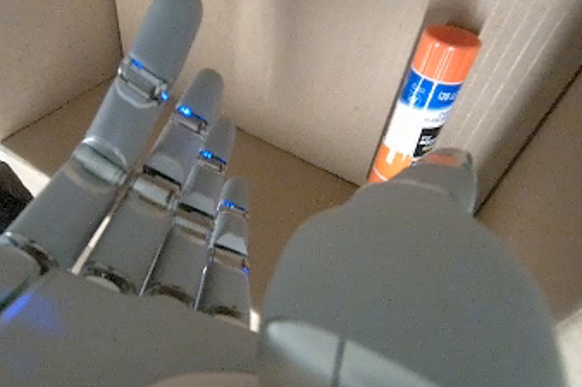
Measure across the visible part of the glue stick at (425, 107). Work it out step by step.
Actual size ≈ 2.7 cm
Endpoints: (398, 96), (447, 116)
Size in pixels = √((447 - 398)² + (116 - 96)²) = 53 px
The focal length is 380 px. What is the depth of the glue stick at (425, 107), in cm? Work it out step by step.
Distance from the camera = focal length × actual size / size in pixels = 380 × 2.7 / 53 = 19.4 cm
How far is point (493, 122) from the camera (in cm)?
21.1
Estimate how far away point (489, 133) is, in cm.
21.5
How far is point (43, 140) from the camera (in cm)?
27.7
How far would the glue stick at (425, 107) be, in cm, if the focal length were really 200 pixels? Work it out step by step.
Distance from the camera = focal length × actual size / size in pixels = 200 × 2.7 / 53 = 10.2 cm
